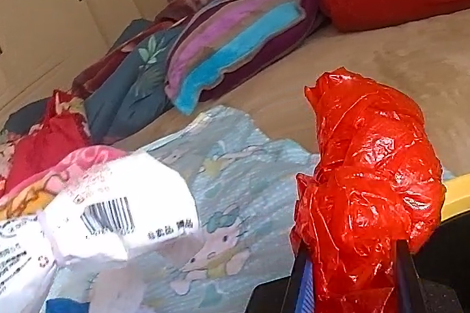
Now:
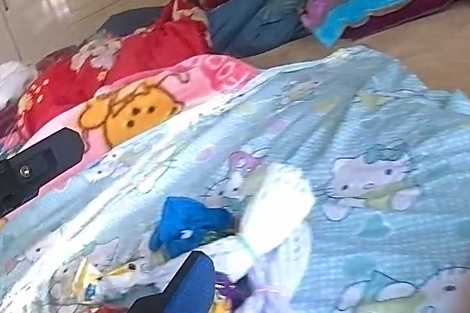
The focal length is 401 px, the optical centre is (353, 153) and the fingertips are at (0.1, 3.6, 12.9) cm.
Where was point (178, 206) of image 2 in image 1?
[56, 308]
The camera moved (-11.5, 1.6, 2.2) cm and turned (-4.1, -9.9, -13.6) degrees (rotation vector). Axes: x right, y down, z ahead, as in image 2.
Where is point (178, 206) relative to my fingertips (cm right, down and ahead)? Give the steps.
In image 1: (56, 308)
Lens distortion: too large to triangulate
Depth ≈ 34.4 cm
Right of the camera ≈ -16.2 cm
Down from the camera ≈ 4.9 cm
From the fingertips = (right, down, depth) − fingertips = (-16.2, 4.9, 34.4) − (0.1, 3.6, 12.9) = (-16.3, 1.3, 21.5) cm
Between the fingers? no
